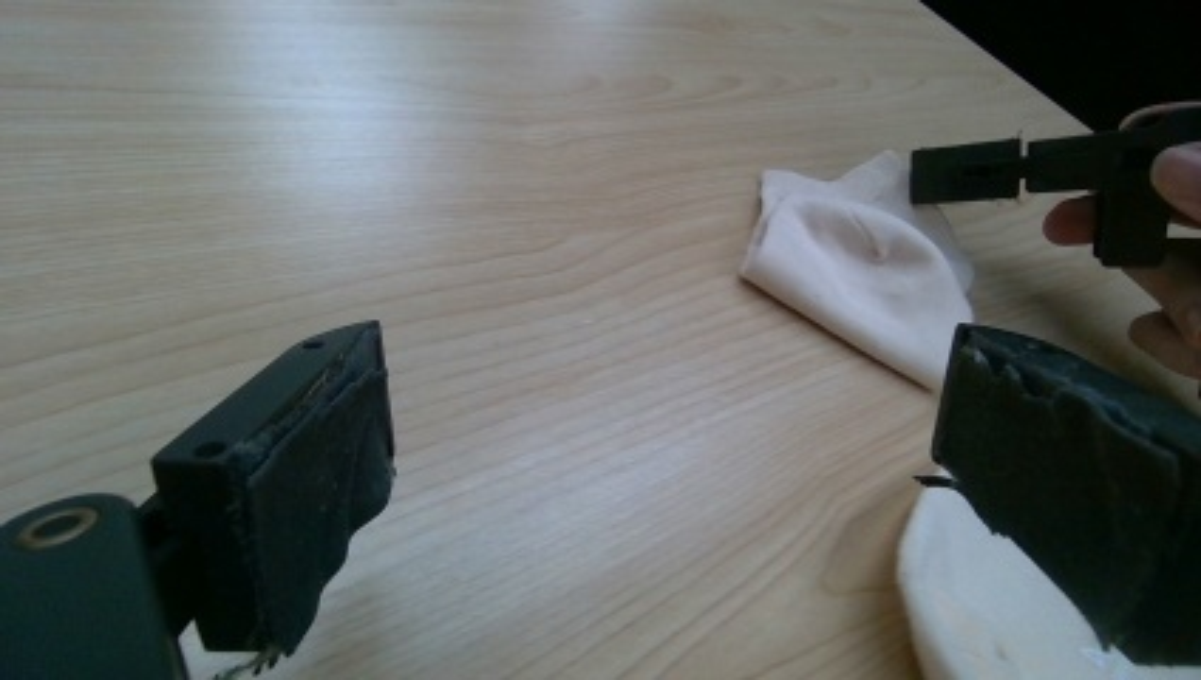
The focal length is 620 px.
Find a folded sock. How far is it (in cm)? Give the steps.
Location: (851, 262)
Opposite edges: (759, 179), (969, 307)
Size in the image = √((969 − 759)² + (307 − 179)²) = 246 px
Actual size ≈ 9.8 cm
Depth = focal length × actual size ÷ size in the image = 620 × 9.8 ÷ 246 = 24.7 cm
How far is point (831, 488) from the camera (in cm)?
17.8
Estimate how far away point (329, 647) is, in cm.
11.7
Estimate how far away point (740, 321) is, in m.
0.210
